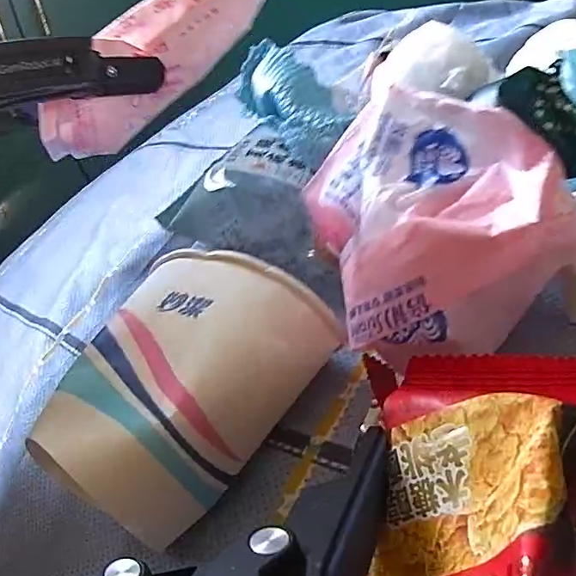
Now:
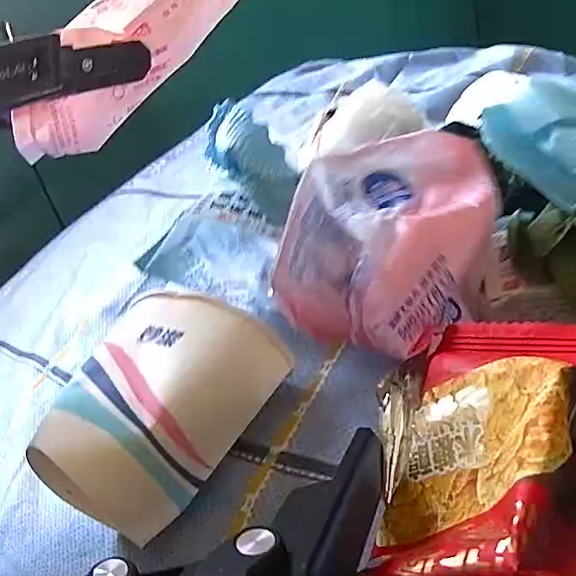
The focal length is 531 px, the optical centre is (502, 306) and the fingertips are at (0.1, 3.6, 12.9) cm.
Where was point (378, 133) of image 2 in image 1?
[438, 78]
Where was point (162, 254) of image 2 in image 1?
[189, 207]
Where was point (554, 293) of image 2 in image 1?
out of view
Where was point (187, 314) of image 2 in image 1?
[217, 278]
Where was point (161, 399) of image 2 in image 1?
[183, 381]
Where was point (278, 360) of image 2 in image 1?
[325, 332]
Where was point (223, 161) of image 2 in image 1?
[260, 105]
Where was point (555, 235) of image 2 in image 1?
out of view
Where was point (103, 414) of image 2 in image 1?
[115, 400]
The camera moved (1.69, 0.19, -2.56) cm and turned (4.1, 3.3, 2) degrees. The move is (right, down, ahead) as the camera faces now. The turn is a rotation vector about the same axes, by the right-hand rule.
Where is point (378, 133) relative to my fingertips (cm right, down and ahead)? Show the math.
Same point in image 1: (438, 78)
Lens distortion: too large to triangulate
Depth by eye ≈ 22.7 cm
Right of the camera ≈ -5.6 cm
Down from the camera ≈ -7.8 cm
From the fingertips = (right, down, depth) - fingertips = (-5.6, -7.8, 22.7) - (0.1, 3.6, 12.9) = (-5.7, -11.4, 9.8) cm
Between the fingers? no
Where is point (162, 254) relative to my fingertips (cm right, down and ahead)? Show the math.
Same point in image 1: (189, 207)
Lens distortion: too large to triangulate
Depth by eye ≈ 19.0 cm
Right of the camera ≈ -14.4 cm
Down from the camera ≈ -2.2 cm
From the fingertips = (right, down, depth) - fingertips = (-14.4, -2.2, 19.0) - (0.1, 3.6, 12.9) = (-14.5, -5.8, 6.1) cm
Between the fingers? no
